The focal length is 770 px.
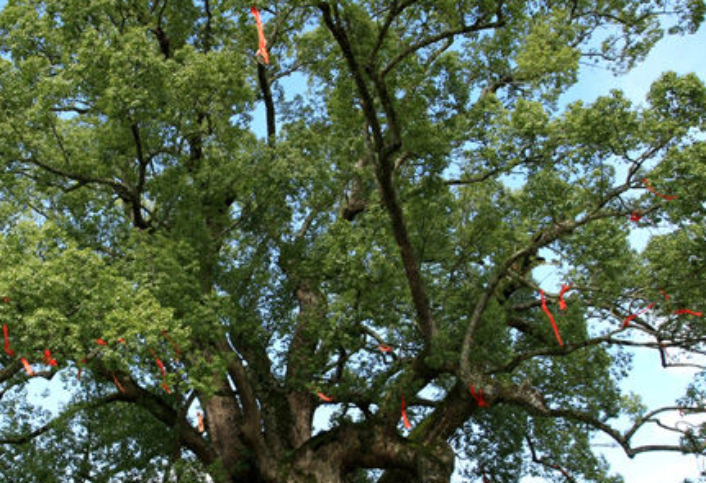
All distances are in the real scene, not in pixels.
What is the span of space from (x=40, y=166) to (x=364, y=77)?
567cm

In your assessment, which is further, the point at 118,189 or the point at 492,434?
the point at 492,434

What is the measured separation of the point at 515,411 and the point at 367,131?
7347 millimetres

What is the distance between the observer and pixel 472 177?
13498 mm

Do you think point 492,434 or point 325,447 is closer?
point 325,447

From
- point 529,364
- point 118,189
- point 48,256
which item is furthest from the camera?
point 529,364

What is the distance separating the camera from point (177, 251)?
12166mm

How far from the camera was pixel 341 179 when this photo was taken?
14794mm

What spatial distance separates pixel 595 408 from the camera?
1510 cm

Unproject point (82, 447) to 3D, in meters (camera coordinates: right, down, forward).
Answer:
(-5.46, 4.19, 14.75)

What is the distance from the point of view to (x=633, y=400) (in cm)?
1383

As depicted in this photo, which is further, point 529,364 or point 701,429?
point 529,364

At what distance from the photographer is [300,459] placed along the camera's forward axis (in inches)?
562

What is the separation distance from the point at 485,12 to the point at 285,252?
17.6 feet

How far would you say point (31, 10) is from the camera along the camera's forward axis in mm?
13158

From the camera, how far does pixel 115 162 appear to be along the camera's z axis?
1322 centimetres

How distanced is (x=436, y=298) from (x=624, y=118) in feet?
15.1

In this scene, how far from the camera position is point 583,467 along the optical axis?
16.7 m

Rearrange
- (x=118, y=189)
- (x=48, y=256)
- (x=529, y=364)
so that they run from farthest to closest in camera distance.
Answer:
(x=529, y=364), (x=118, y=189), (x=48, y=256)

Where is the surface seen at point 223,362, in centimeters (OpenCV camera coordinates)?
(-187, 175, 1090)

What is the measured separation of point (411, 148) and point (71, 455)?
8.84 m

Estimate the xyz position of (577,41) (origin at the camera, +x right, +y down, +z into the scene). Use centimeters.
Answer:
(366, -333, 1438)

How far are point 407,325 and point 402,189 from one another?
297 cm
